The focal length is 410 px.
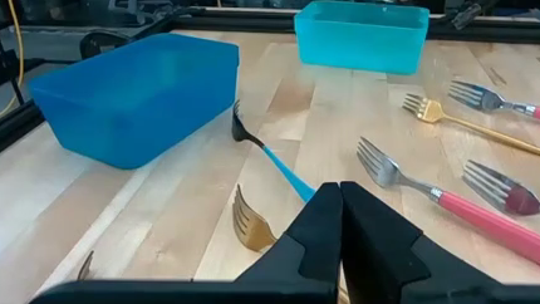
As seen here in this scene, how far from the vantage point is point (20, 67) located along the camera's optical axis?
9.685 ft

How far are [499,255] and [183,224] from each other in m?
0.229

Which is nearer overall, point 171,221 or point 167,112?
point 171,221

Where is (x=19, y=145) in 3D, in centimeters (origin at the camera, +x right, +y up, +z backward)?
(-25.3, 0.8, -42.7)

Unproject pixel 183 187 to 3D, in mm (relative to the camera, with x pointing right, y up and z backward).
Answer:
(-73, -30, -357)

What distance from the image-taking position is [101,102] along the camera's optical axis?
0.468 metres

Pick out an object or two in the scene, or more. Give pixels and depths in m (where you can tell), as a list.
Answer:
- forks (496, 199): 0.311 m
- bins (132, 97)

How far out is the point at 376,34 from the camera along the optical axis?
0.527 m

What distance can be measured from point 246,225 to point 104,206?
0.403 ft

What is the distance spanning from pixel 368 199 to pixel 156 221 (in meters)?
0.259

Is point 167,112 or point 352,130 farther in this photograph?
point 352,130

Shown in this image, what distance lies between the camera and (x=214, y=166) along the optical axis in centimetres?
38.3

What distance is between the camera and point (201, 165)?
0.386m

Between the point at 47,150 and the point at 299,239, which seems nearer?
the point at 299,239

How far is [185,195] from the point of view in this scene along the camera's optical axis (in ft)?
1.142

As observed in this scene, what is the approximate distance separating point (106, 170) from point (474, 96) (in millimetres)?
409

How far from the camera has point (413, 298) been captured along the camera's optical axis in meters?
0.054

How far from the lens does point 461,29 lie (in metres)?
0.675
